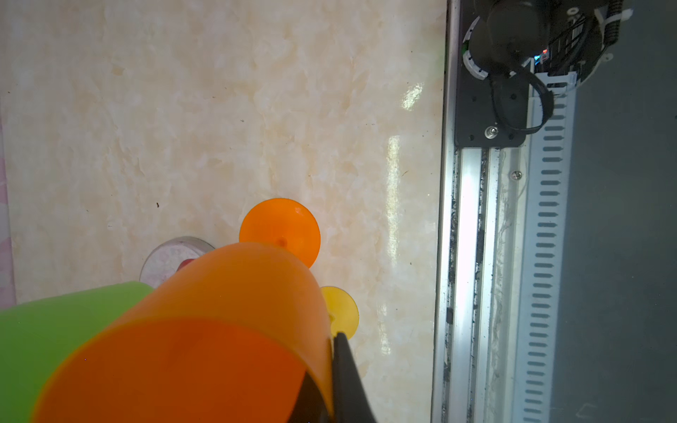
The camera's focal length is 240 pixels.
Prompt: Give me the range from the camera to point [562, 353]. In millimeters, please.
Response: Relative to the camera, point [562, 353] sits at a depth of 273 mm.

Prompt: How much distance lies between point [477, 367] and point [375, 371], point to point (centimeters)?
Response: Between point [477, 367] and point [375, 371], the distance is 12.6 cm.

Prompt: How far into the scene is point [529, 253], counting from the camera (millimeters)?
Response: In camera coordinates, point [529, 253] has a depth of 273 mm.

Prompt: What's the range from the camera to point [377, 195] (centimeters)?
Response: Point [377, 195] is at a depth of 30.1 cm.

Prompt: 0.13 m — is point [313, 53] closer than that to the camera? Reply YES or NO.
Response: NO

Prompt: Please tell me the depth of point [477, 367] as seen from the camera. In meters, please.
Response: Along the camera's viewing axis, point [477, 367] is 0.292 m out.

